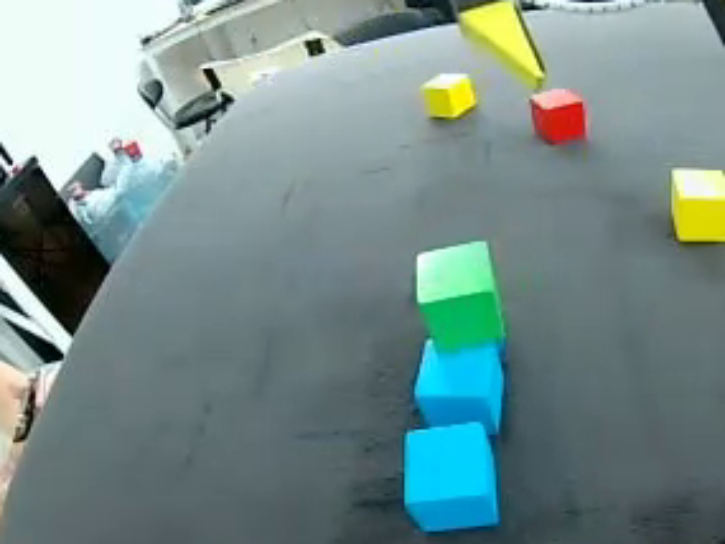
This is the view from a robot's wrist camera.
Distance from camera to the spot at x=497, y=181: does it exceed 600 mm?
no

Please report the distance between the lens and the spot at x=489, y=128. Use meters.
0.418

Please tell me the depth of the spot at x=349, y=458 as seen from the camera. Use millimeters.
229

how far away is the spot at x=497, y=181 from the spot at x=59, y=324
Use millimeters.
1654

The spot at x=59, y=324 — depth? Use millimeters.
1575

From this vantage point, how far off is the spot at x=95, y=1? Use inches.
91.3

